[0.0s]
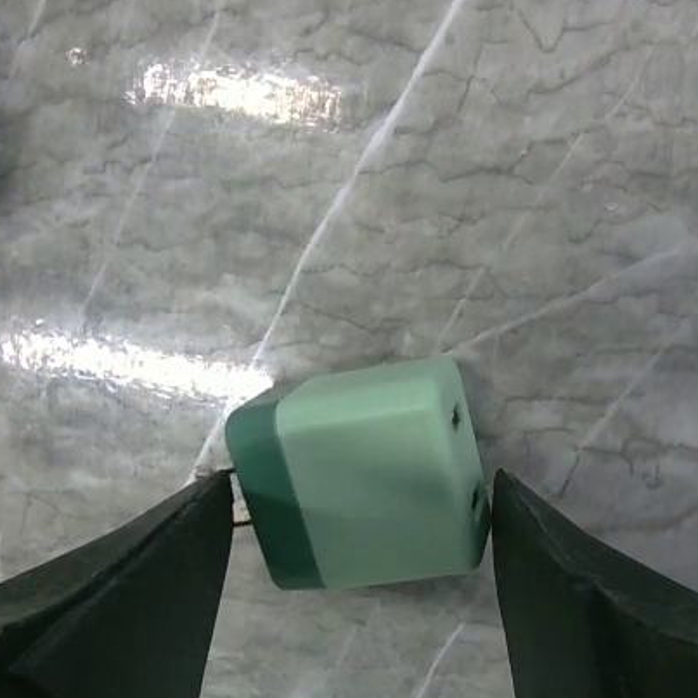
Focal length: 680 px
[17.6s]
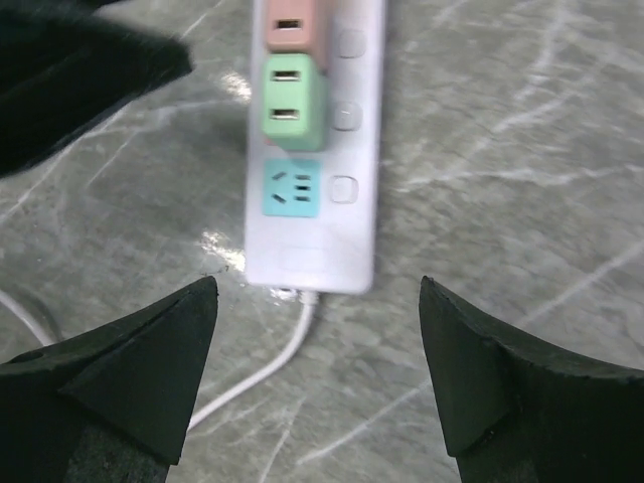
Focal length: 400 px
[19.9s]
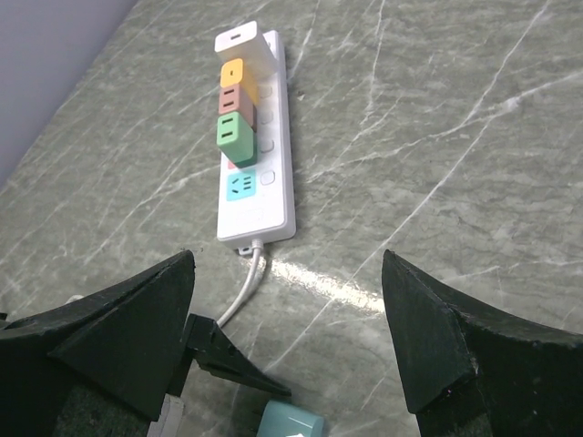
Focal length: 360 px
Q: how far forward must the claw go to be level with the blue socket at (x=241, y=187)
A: 18.8 cm
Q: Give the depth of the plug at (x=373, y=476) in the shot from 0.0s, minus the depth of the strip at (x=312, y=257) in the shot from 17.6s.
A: -10.6 cm
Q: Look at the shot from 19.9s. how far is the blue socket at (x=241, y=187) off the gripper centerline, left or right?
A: left by 5.7 cm
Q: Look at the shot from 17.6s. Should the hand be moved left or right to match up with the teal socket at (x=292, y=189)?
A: left
